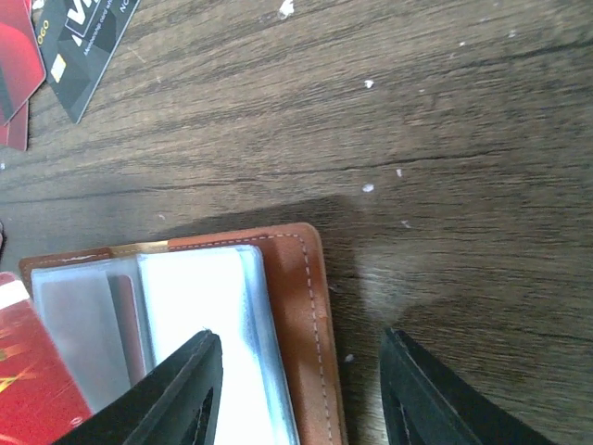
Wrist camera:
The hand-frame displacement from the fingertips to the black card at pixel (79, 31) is 9.7 centimeters left, 8.1 centimeters up and 10.3 centimeters forward.
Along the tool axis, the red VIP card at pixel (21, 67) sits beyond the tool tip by 12.4 centimeters.
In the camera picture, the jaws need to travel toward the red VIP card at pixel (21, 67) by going up.
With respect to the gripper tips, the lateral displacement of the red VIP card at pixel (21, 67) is 14.2 centimeters left.
